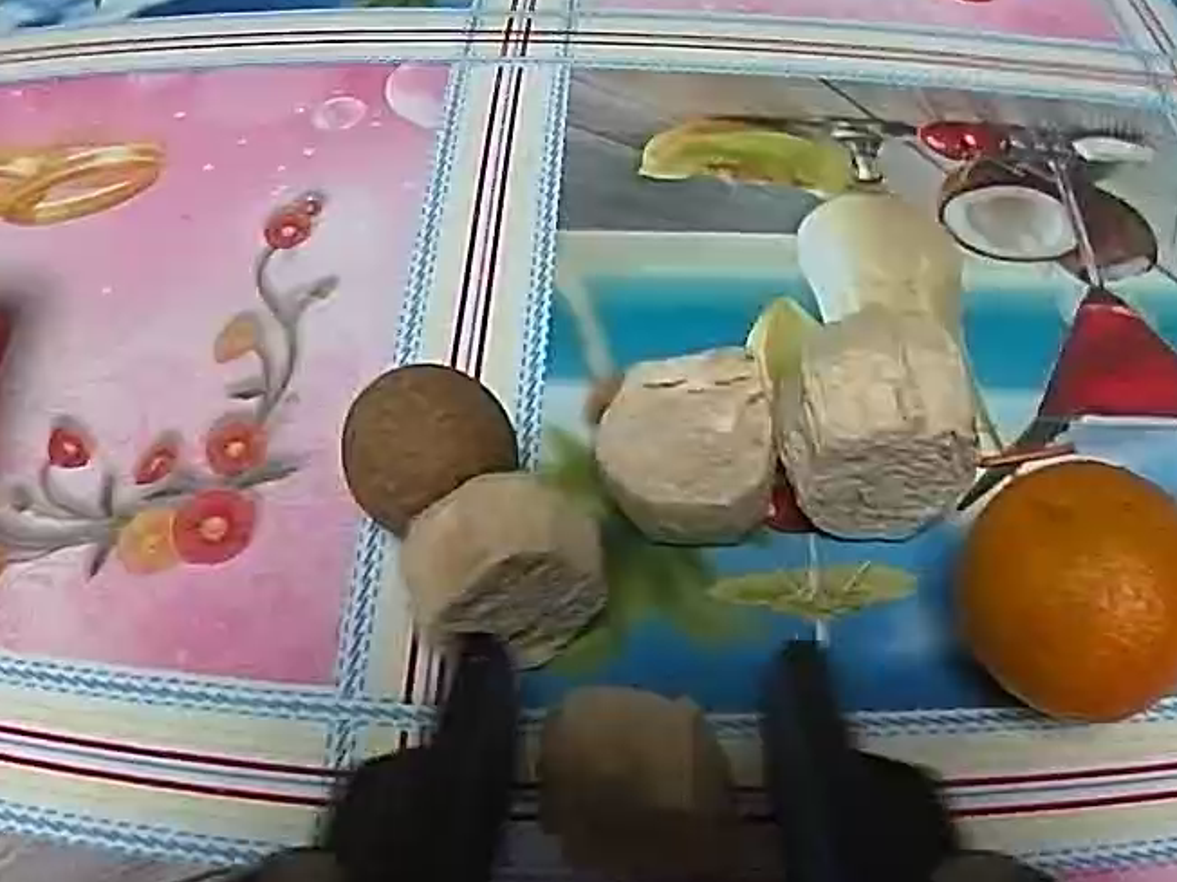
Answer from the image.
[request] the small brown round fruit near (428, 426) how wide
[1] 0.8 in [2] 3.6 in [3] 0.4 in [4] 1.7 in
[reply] 1
